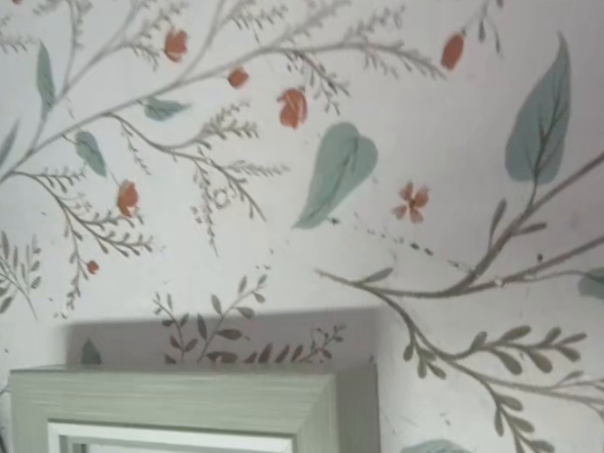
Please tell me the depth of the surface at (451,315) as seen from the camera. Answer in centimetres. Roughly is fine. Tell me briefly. The z-distance from the camera to the surface at (451,315) is 16cm.
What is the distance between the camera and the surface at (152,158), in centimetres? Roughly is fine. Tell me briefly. The distance from the camera to the surface at (152,158) is 23cm.
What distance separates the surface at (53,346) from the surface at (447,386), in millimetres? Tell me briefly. The surface at (53,346) and the surface at (447,386) sit about 174mm from each other.
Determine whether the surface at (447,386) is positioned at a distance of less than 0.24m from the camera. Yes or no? Yes.
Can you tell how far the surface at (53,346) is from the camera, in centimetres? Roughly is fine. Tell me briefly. From the viewpoint of this photo, the surface at (53,346) is 26cm away.
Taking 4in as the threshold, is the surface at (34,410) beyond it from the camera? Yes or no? Yes.
